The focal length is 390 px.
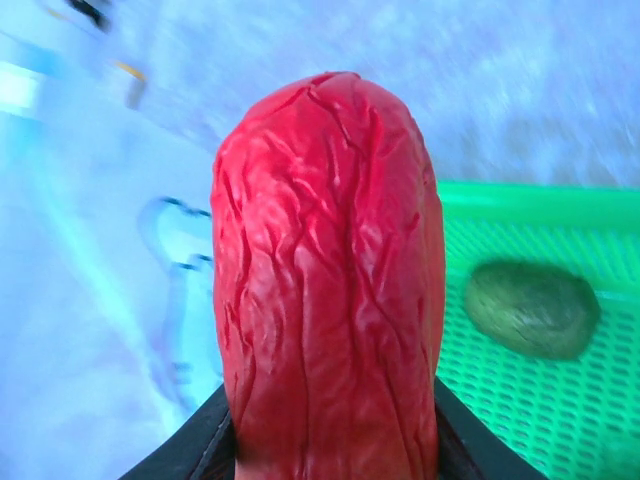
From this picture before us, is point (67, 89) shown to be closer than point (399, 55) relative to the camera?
No

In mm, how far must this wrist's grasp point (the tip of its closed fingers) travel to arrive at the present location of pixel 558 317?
171

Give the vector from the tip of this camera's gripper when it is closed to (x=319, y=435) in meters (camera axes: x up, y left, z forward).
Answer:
(0.002, 0.003, -0.029)

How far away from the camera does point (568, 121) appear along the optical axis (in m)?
0.277

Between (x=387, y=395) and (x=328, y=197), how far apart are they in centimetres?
3.5

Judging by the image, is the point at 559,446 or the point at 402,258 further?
the point at 559,446

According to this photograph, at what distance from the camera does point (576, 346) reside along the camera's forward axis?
209 millimetres

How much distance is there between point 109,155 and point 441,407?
22.88 inches

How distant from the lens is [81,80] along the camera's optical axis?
2.181 ft

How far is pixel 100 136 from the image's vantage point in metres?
0.549

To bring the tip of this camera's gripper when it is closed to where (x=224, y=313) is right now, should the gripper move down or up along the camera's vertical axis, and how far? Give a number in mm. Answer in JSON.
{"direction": "up", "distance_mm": 21}

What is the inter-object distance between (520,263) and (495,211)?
0.180ft

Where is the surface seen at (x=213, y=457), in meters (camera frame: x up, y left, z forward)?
(-0.032, 0.016, 0.056)

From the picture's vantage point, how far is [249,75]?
44.3 cm

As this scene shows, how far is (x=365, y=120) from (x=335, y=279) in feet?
0.100

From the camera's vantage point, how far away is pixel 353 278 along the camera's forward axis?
68 mm

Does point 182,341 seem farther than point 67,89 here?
No

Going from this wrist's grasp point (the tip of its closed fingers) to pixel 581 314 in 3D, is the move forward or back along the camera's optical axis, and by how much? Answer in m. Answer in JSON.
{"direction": "forward", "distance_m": 0.114}

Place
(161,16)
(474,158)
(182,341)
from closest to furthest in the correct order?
(474,158)
(182,341)
(161,16)

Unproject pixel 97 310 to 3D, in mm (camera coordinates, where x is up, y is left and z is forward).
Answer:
(-89, 288, 495)

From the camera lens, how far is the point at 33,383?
53.1 cm

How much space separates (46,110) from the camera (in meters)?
0.625

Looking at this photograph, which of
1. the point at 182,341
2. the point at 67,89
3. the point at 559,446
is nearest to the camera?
the point at 559,446

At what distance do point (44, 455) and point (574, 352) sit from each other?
601mm

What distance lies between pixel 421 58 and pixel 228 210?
12.88 inches

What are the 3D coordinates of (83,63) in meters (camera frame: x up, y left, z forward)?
(0.304, 0.412, 0.663)

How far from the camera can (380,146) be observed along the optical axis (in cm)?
7.2
